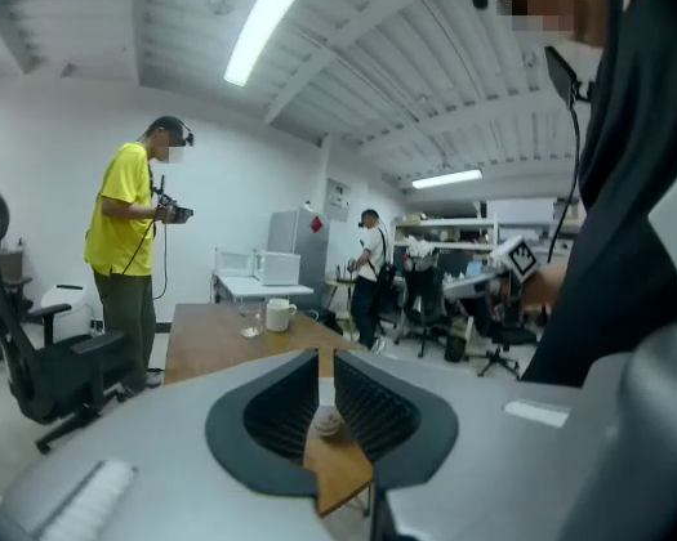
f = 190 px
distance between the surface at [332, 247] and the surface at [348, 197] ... 0.8 meters.
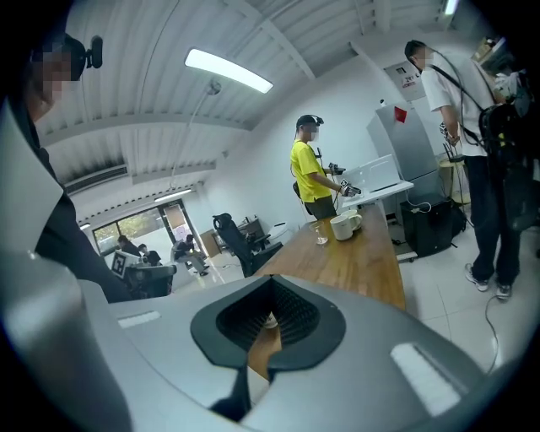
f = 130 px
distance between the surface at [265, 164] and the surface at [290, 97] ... 1.4 meters.
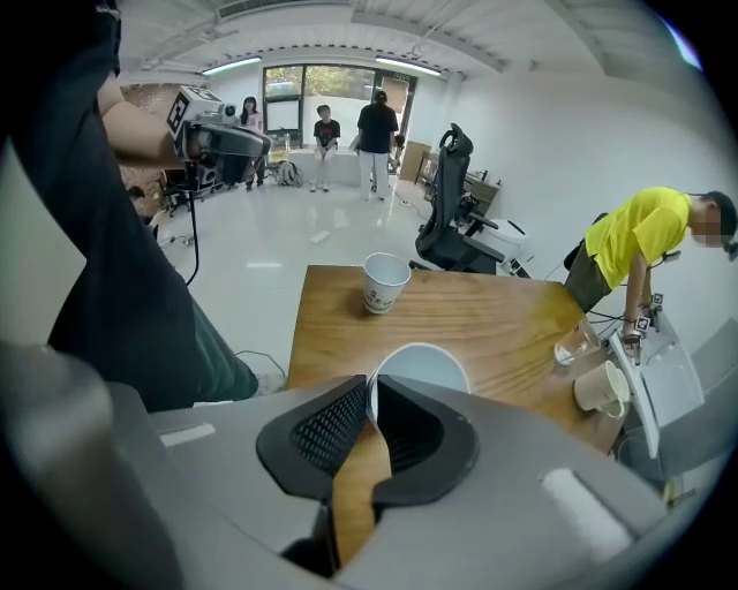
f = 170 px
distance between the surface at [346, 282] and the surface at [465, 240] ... 0.7 meters.
